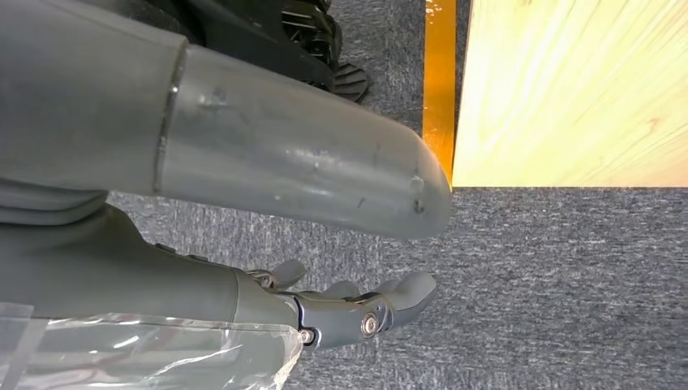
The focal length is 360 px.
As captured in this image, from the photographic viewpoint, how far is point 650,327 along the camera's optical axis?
1.477 feet

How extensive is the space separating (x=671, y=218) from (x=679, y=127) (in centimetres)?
23.0

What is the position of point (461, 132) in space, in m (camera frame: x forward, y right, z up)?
(0.349, 0.113, 0.059)

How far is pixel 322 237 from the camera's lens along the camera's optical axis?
572 millimetres

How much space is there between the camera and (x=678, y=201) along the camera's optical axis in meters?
0.462

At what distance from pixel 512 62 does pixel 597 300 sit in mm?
393

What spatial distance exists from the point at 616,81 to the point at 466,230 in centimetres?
30.9

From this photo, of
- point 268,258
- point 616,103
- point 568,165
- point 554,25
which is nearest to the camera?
point 554,25

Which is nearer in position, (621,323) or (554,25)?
(554,25)

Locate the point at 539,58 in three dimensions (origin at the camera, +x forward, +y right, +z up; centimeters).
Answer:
(22.7, 12.4, 8.5)

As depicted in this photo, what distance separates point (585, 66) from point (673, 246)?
37.9 cm

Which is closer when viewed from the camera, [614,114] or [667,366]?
[614,114]

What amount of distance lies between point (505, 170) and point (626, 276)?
8.51 inches

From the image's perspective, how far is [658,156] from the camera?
14.41 inches

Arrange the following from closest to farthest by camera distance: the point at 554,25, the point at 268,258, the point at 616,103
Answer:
the point at 554,25 → the point at 616,103 → the point at 268,258

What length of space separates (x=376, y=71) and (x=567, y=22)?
0.419 m

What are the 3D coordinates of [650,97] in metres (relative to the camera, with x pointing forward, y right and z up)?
(0.260, 0.222, 0.070)

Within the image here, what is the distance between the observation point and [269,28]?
0.232m

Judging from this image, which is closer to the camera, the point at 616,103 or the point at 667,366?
the point at 616,103

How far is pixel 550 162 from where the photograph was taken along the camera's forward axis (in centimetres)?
40.7

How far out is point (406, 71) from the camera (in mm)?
582

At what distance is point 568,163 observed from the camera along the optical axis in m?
0.406

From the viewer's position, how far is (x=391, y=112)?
1.894 ft
